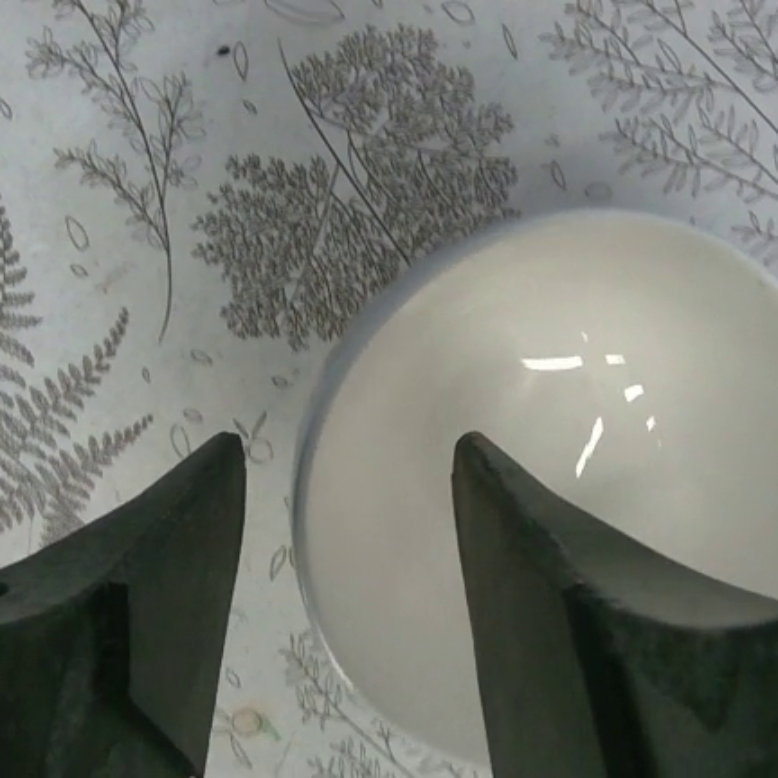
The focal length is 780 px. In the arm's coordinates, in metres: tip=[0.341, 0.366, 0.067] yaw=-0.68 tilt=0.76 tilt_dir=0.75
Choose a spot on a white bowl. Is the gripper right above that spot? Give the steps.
White bowl: pixel (595, 337)
Where the gripper would land: (319, 395)
Offset right in the picture ≈ 0.064 m
Offset up in the picture ≈ 0.017 m
Picture right, in the arm's axes = (cos(yaw), sin(yaw)) = (cos(-0.68), sin(-0.68)) = (0.778, -0.629)
Picture up, in the arm's axes = (-sin(yaw), cos(yaw)) = (0.629, 0.778)
Move = offset right * picture right + offset up * picture up = 0.064 * (0.778, -0.629) + 0.017 * (0.629, 0.778) = (0.060, -0.027) m
Goal = tip + move = (0.341, 0.366) + (0.060, -0.027) = (0.401, 0.339) m
Length of the move = sqrt(0.060^2 + (-0.027)^2) = 0.066 m
Lined up (within 0.02 m)? 0.066 >= 0.02, so no
